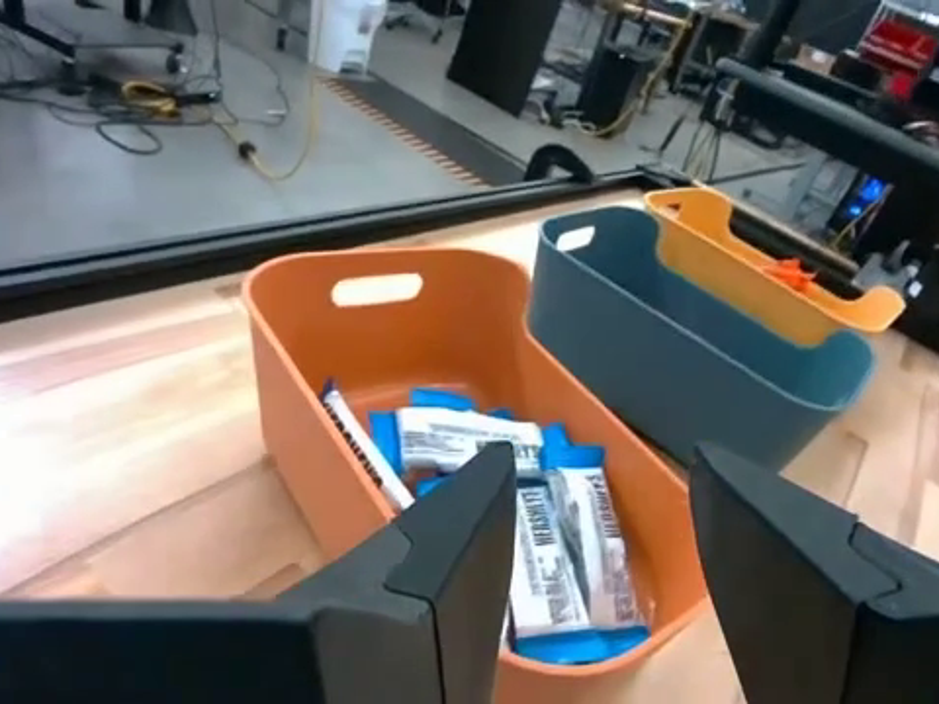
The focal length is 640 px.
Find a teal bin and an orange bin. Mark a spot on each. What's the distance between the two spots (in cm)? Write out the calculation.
Teal bin: at (687, 368), depth ~ 33.3 cm
Orange bin: at (349, 325), depth ~ 29.7 cm
Difference in the image plane ~ 16.8 cm
Depth difference = 33.3 - 29.7 = 3.6 cm
Total distance = sqrt(difference in the image plane**2 + depth difference**2) = sqrt(16.8**2 + 3.6**2) = 17.2 cm
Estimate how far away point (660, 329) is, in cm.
33.4
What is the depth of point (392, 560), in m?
0.065
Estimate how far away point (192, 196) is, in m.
2.164
